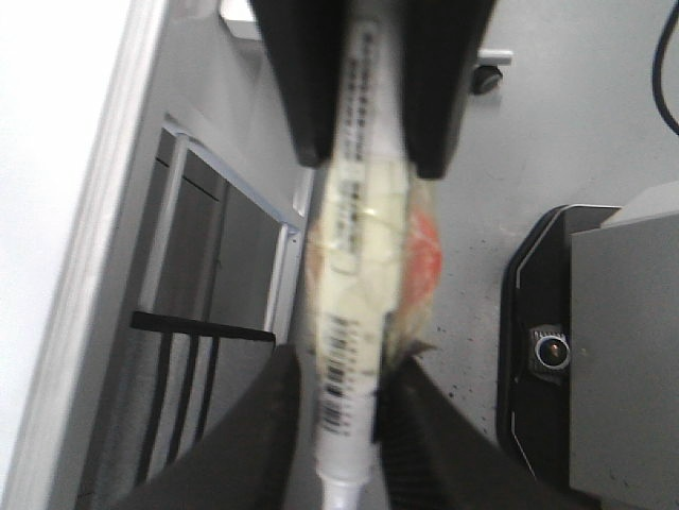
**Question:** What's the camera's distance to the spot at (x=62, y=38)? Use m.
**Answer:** The camera is 0.257 m from the spot at (x=62, y=38).

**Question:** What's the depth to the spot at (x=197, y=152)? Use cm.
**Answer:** 41.9 cm or so.

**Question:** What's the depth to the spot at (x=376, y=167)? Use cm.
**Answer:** I'd estimate 9.1 cm.

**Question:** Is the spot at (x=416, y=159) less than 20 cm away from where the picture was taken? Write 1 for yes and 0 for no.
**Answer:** 1

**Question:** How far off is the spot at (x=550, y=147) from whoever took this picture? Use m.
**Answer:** The spot at (x=550, y=147) sits about 1.059 m away.

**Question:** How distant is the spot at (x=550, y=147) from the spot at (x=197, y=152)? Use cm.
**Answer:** Best guess: 84.2 cm.

